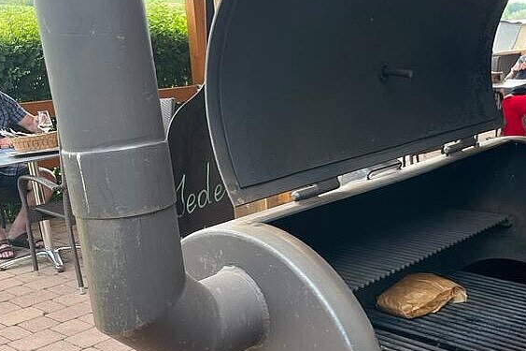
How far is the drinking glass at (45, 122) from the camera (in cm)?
513.3
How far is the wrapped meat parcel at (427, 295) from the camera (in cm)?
190.6
